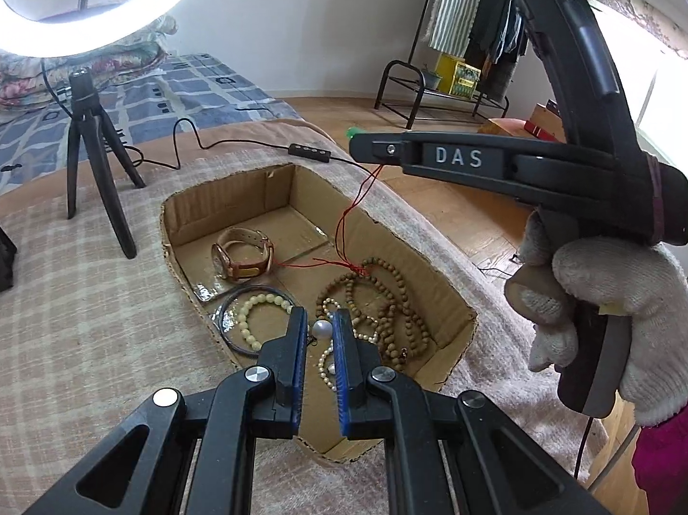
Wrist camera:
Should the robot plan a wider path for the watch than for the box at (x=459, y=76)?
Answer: no
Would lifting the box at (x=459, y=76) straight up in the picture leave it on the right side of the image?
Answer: yes
